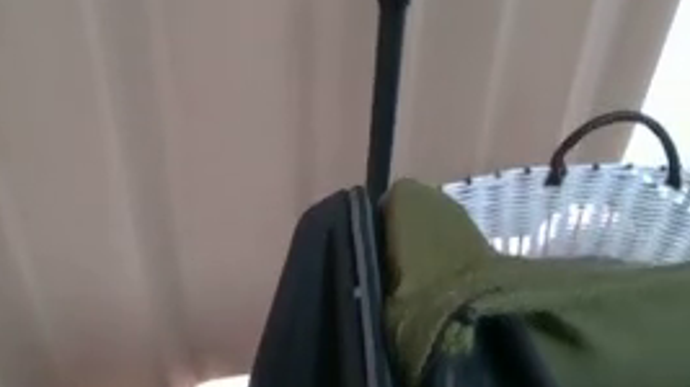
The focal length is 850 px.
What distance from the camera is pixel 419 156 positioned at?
115.6cm

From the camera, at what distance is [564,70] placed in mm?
1285

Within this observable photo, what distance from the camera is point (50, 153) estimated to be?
31.08 inches

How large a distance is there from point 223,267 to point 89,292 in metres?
0.186

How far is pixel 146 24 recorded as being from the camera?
791mm

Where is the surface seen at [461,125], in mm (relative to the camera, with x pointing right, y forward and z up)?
(160, 1181, 93)

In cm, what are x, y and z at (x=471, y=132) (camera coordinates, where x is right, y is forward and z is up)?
(17.9, 121.3, 8.5)

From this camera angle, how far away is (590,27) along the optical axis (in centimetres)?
126.5

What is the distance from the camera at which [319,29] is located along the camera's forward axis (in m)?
0.929

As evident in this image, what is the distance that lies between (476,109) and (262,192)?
35.7cm

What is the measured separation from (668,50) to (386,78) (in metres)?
0.955

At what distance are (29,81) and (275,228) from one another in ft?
1.288

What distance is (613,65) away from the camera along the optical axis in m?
1.370

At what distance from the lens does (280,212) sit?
1040 mm

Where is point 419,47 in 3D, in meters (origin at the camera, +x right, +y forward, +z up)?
(0.090, 1.039, 0.176)

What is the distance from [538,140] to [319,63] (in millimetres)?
516

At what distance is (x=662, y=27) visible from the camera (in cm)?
140.7
